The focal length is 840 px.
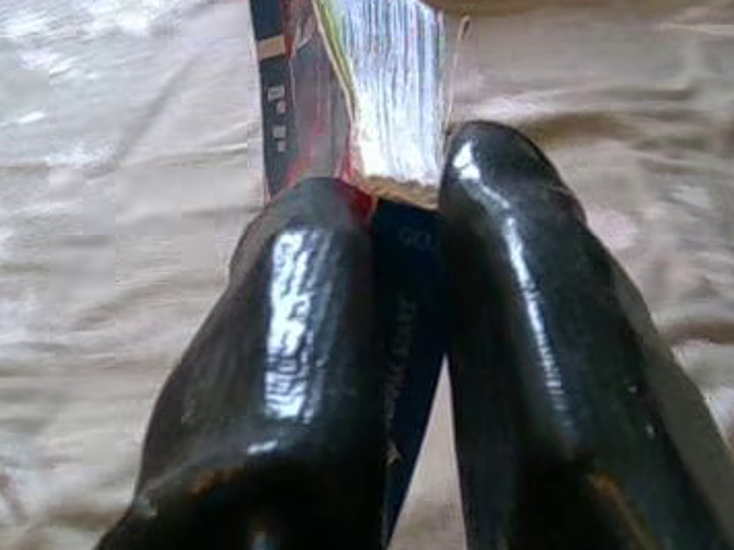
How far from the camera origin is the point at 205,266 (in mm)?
538

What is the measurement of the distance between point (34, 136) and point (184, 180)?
16.0cm

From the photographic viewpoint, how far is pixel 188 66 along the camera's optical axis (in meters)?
0.728

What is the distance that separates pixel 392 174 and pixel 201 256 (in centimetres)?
47.1

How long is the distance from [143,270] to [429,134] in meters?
0.473

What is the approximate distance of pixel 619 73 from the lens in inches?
25.24

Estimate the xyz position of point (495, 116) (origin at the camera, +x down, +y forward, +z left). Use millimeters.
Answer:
(-121, 620, -97)

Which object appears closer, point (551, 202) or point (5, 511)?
point (551, 202)

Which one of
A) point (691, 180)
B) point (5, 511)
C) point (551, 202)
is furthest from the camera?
point (691, 180)

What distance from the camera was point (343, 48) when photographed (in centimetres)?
10.8

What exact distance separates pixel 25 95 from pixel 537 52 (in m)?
0.448

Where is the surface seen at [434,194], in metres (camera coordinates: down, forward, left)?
(-0.008, 0.086, -0.007)

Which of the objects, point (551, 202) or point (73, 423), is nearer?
point (551, 202)

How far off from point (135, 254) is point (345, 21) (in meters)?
0.468

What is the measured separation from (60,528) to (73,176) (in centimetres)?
30.9

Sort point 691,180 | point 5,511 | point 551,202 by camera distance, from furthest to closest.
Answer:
point 691,180
point 5,511
point 551,202

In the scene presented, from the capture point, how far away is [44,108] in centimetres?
70.9

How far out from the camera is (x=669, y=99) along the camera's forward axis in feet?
1.993

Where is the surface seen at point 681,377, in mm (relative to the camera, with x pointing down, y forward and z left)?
(9, 73, -28)

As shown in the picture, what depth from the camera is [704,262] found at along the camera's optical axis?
494mm

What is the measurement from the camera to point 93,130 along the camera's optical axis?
2.211ft

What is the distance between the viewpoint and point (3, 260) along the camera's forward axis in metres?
0.565
